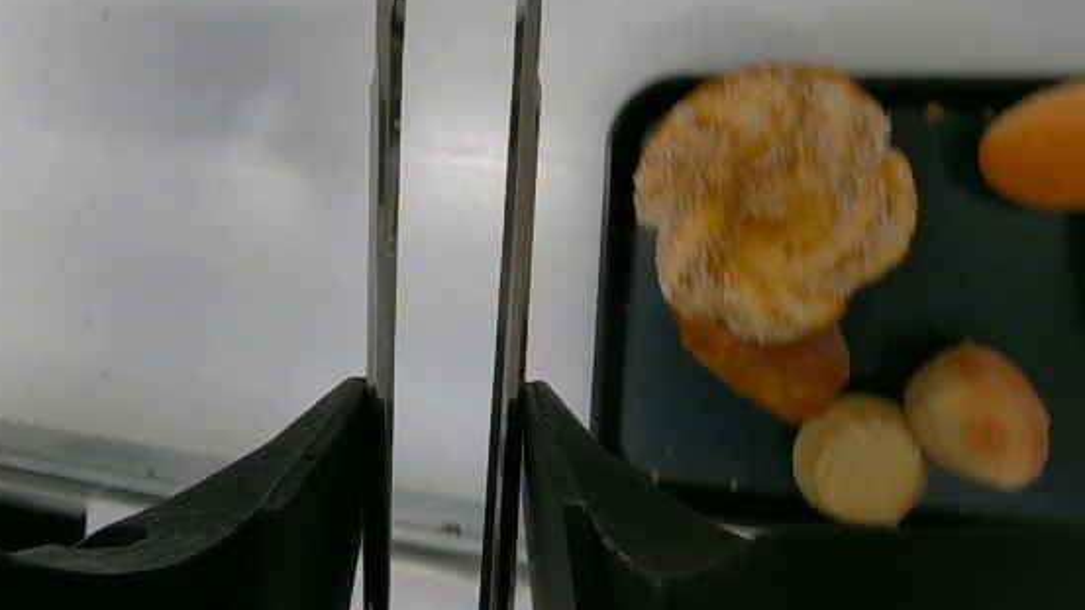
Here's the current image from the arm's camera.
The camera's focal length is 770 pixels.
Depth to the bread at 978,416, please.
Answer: About 35.1 centimeters from the camera.
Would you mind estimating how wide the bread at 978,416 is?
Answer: It measures about 5.7 centimeters.
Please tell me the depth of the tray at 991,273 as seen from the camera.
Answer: About 39.0 centimeters.
